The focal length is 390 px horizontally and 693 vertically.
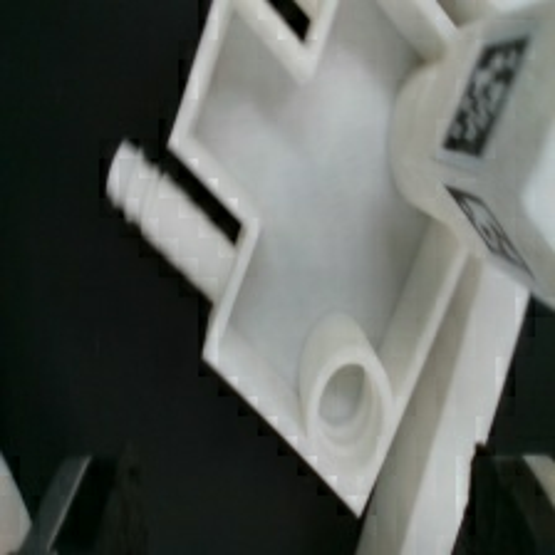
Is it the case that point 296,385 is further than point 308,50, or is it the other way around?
point 296,385

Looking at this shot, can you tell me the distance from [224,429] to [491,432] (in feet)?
0.413

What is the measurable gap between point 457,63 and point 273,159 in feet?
0.228

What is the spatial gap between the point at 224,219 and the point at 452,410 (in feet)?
0.325

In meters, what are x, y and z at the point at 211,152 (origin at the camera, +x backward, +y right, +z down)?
(-0.157, -0.028, -0.027)

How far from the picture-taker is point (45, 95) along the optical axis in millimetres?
150

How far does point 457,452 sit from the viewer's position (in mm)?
154

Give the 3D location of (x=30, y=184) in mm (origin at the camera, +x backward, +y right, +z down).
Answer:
(-154, -98, -19)

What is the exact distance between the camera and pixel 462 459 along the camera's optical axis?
0.154m

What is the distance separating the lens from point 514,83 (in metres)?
0.102

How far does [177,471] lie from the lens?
175 millimetres

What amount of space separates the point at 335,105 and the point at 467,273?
0.207 ft

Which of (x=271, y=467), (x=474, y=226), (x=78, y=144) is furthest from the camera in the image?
(x=271, y=467)

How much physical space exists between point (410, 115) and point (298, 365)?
7.4 cm

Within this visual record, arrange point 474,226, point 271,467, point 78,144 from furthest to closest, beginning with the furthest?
point 271,467 > point 78,144 > point 474,226

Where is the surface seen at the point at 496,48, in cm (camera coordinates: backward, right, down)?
(-11.3, 6.2, -3.6)

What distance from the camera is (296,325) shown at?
0.556 feet

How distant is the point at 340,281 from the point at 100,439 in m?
0.111

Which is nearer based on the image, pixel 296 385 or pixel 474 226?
pixel 474 226

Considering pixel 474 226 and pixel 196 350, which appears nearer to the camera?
pixel 474 226

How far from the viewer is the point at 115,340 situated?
165mm

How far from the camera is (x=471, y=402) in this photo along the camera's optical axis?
15.2 cm

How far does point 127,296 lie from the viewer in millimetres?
163
